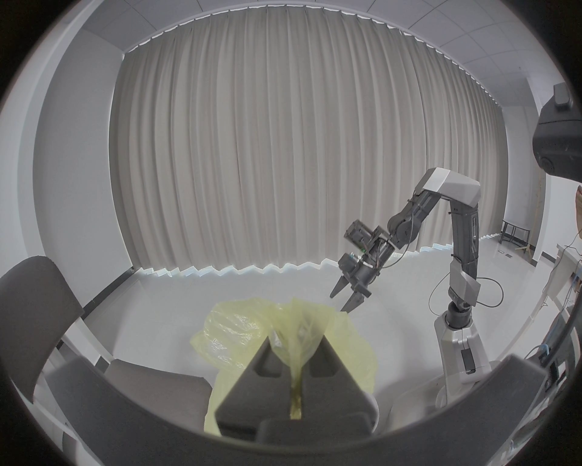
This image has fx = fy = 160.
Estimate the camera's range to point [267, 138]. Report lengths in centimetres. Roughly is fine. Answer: 116
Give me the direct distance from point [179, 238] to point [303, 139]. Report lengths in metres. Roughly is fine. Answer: 1.50
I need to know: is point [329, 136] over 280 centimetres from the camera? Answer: No.
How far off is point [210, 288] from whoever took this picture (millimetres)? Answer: 1254
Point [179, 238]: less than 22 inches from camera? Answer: No.
